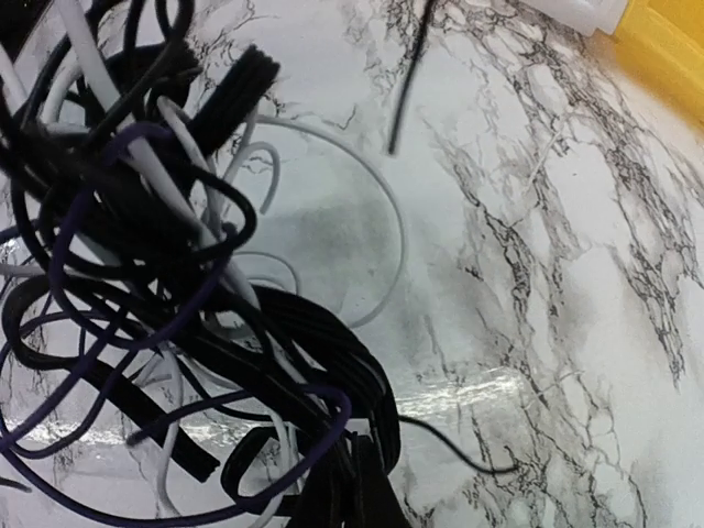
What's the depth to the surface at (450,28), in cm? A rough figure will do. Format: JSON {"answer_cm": 19}
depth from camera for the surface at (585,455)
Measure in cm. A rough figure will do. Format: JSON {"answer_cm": 11}
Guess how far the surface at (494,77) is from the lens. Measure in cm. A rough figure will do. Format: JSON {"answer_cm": 17}
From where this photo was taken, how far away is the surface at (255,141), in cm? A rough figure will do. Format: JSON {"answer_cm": 16}
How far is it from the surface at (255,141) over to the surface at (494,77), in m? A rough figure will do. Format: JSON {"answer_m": 0.13}
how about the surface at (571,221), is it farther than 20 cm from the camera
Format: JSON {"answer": false}
